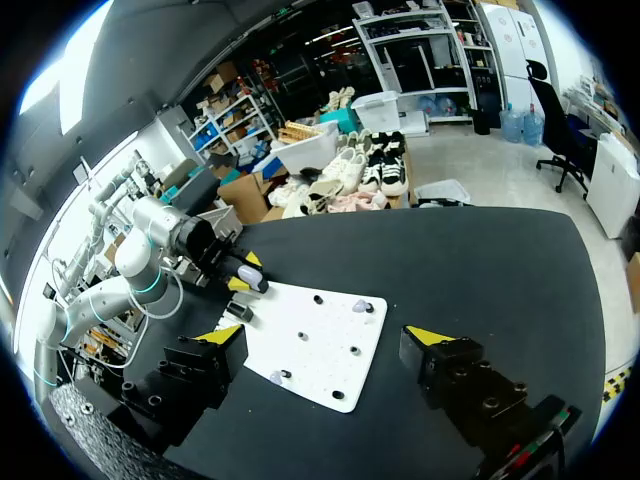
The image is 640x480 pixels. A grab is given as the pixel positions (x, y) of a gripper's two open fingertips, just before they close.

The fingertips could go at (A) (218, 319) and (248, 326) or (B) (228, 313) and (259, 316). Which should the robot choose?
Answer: B

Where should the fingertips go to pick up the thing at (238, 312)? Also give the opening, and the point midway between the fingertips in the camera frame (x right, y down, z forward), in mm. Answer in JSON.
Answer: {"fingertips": [[237, 324], [248, 304]], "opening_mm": 43, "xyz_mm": [-146, 114, 347]}

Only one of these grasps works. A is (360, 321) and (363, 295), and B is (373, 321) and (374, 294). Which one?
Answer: A

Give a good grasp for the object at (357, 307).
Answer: [[362, 322], [364, 293]]

